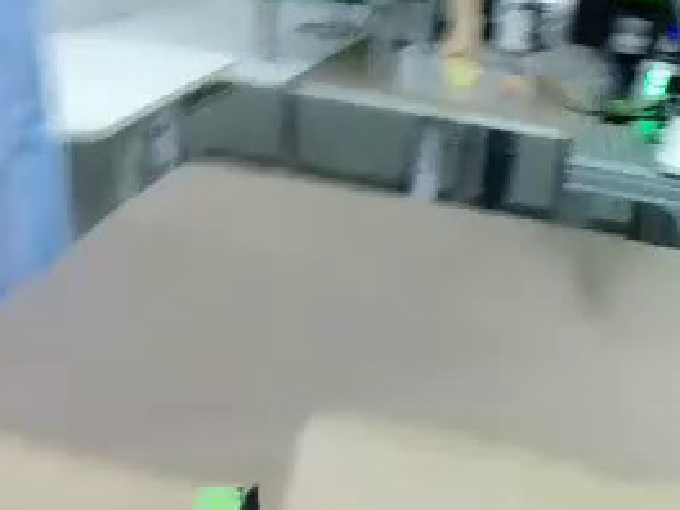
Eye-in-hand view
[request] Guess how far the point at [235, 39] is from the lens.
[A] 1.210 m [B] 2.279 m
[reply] [B] 2.279 m
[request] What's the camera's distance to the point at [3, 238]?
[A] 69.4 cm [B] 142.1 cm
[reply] [A] 69.4 cm
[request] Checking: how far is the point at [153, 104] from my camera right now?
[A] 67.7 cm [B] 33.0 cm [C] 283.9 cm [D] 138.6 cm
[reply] [D] 138.6 cm
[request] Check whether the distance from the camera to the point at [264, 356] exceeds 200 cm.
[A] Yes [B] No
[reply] [B] No
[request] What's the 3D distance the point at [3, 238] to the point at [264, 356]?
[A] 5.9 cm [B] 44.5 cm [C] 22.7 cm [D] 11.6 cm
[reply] [C] 22.7 cm
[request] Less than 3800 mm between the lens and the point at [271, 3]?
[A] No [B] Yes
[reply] [B] Yes
